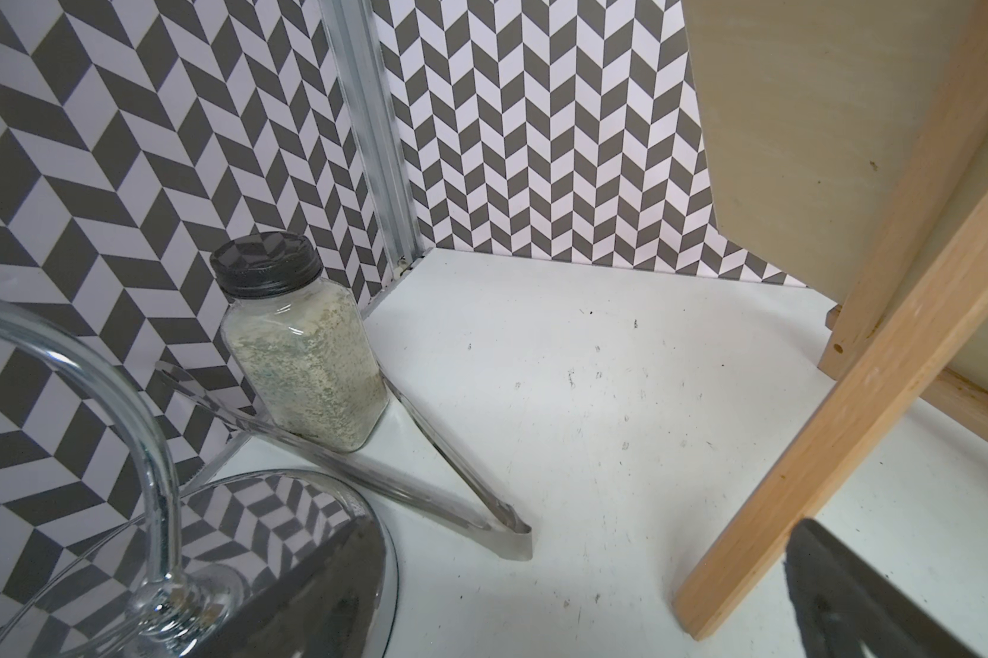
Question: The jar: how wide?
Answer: 0.08 m

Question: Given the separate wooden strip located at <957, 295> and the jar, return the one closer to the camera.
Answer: the separate wooden strip

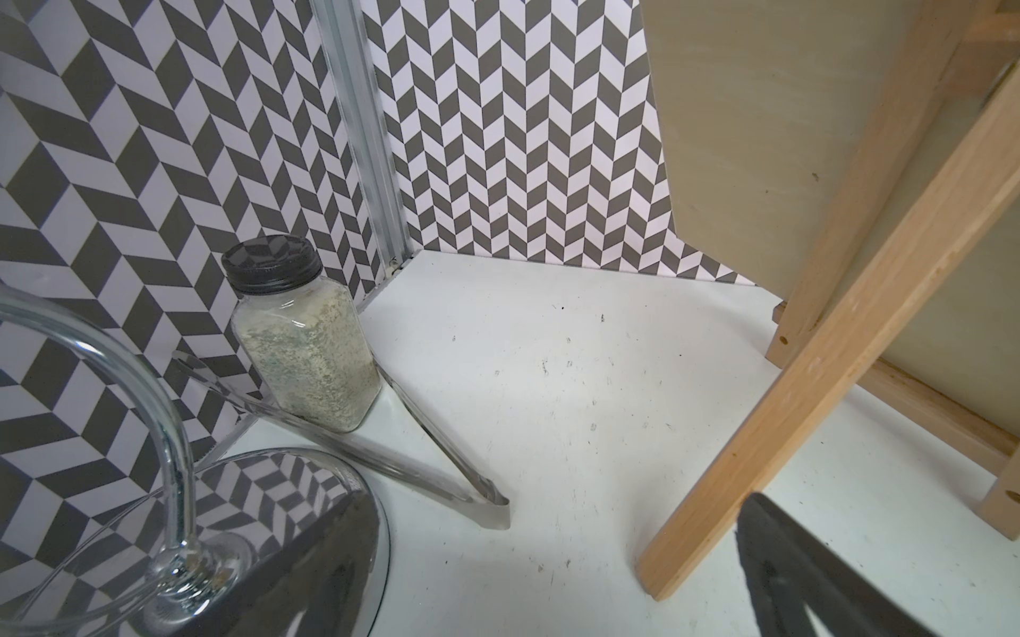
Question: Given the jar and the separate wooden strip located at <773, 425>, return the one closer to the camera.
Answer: the separate wooden strip

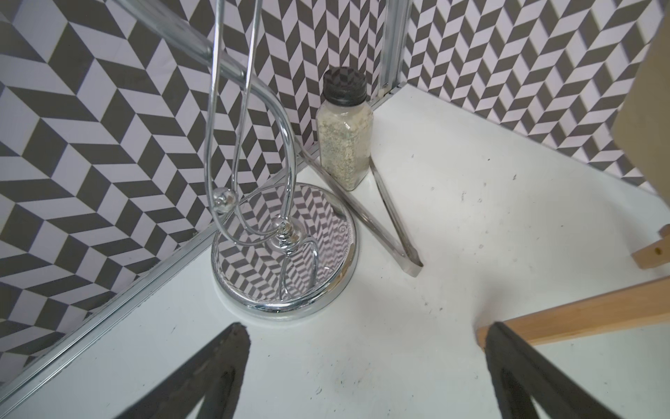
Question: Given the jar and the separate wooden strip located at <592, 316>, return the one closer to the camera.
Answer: the separate wooden strip

